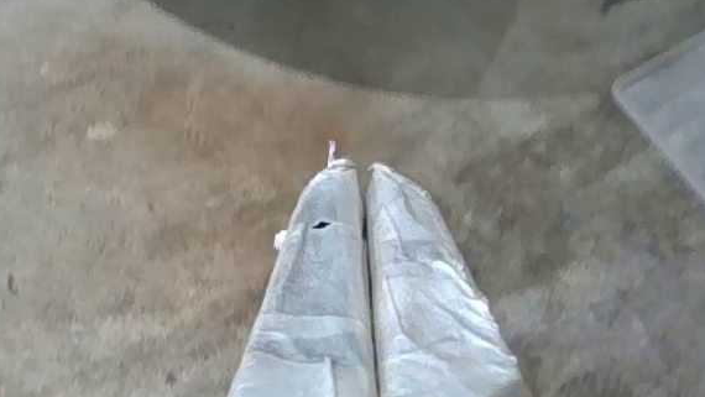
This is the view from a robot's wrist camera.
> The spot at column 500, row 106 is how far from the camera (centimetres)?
87 cm.
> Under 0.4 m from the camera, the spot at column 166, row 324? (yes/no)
No.
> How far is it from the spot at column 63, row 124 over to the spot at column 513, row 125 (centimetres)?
46 cm.
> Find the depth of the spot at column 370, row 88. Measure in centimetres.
85 cm.
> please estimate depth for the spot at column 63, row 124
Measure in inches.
31 in.
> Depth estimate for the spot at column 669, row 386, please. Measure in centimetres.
76 cm.
